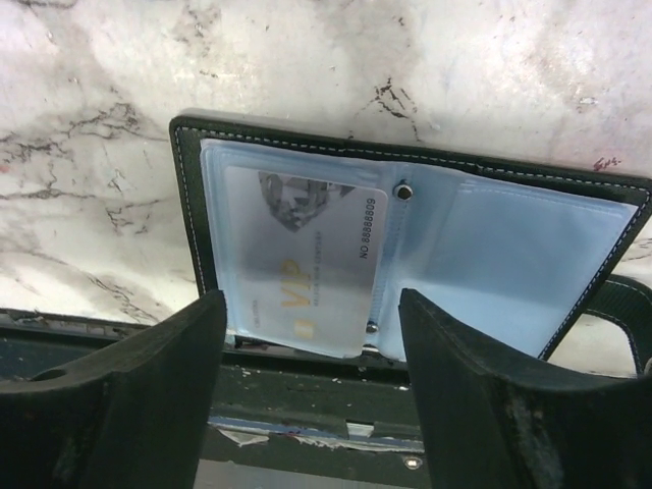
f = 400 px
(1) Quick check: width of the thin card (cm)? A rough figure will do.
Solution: 6
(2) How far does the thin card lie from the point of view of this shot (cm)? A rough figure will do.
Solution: 15
